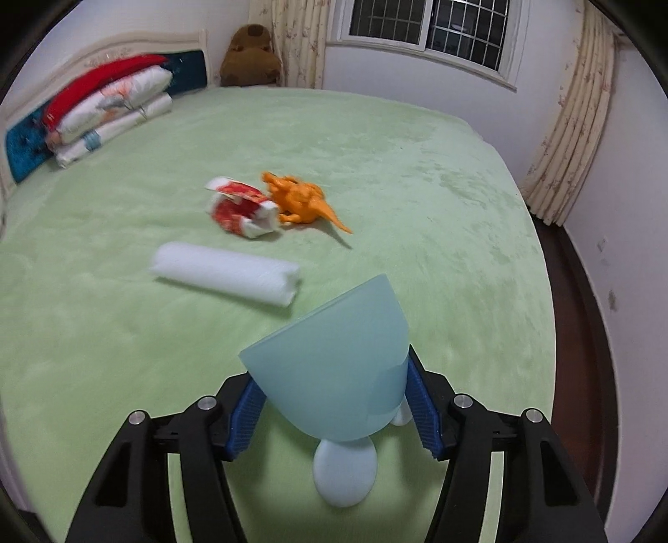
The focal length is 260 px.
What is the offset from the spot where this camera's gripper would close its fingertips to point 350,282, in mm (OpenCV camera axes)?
(8, -42, 44)

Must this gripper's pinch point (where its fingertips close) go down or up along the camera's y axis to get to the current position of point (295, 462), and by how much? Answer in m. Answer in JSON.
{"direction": "down", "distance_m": 0.040}

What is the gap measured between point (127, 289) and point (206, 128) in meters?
0.554

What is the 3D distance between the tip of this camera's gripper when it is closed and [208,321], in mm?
81

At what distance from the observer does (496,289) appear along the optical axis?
0.188 m

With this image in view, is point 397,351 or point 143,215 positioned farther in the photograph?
point 143,215

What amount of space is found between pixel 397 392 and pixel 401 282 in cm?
9.9

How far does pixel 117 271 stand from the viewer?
16.0cm

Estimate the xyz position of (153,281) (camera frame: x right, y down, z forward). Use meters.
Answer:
(-0.137, -0.007, 0.157)

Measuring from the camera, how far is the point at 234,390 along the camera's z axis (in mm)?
84

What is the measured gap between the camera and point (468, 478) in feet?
0.140

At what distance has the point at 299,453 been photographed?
0.098m

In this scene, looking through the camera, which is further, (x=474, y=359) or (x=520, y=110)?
(x=520, y=110)

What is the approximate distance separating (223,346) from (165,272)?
7.7 centimetres

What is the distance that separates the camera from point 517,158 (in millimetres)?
1421

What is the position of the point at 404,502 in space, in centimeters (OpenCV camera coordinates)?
(3.2, 10.0, 8.7)

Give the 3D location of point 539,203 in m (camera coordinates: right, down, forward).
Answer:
(1.563, -0.667, 1.437)

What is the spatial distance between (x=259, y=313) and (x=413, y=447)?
0.374 feet

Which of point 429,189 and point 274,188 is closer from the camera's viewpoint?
point 274,188

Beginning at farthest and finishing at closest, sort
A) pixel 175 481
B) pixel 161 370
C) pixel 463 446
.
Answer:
pixel 161 370 > pixel 175 481 > pixel 463 446

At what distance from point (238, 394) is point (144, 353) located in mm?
88

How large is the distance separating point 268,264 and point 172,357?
8.1 centimetres

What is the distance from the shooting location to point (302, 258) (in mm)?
185

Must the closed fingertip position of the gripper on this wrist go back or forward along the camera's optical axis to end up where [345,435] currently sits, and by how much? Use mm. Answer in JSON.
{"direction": "back", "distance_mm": 44}

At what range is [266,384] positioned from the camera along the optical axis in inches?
3.32

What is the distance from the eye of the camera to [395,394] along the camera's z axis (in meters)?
0.094

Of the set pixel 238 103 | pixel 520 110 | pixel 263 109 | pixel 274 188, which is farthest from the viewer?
pixel 520 110
